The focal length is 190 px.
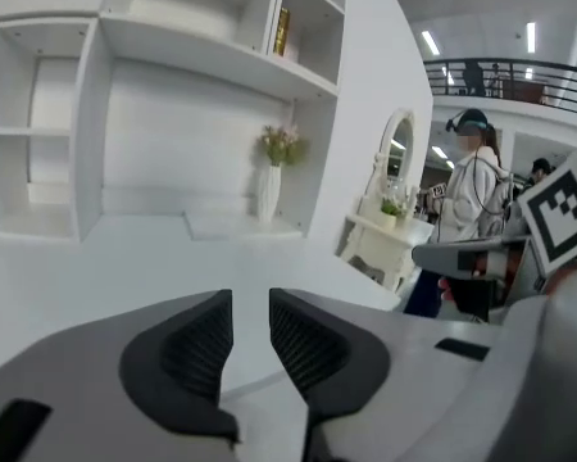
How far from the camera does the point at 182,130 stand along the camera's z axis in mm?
524

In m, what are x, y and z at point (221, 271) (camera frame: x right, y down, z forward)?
(-0.146, 0.093, 0.416)

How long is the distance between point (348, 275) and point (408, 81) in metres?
1.705

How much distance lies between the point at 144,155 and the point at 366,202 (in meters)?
1.295

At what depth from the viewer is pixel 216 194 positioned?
688 millimetres

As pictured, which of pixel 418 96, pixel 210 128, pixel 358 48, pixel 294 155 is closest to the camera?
pixel 210 128

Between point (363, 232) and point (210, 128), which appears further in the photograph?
point (363, 232)

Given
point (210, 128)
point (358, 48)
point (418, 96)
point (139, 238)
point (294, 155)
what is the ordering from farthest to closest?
point (418, 96) → point (358, 48) → point (294, 155) → point (210, 128) → point (139, 238)

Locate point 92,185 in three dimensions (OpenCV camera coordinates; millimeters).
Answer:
(-510, -102, 343)

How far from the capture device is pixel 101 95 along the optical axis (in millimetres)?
279

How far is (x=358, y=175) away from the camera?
3.963ft

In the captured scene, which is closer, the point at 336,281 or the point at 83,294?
the point at 83,294

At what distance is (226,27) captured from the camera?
0.428m

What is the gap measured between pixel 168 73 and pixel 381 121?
128.6cm

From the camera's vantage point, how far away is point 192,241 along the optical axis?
1.611ft

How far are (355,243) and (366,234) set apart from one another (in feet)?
0.314

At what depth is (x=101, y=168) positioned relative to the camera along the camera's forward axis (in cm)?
40.3

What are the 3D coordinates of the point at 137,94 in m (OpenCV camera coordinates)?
(-0.451, -0.412, 0.386)

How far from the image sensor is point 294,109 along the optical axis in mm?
720

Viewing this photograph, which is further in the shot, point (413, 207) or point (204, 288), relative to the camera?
point (413, 207)

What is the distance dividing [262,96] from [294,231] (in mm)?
538

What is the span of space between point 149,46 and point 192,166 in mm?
403

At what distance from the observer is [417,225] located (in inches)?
60.23
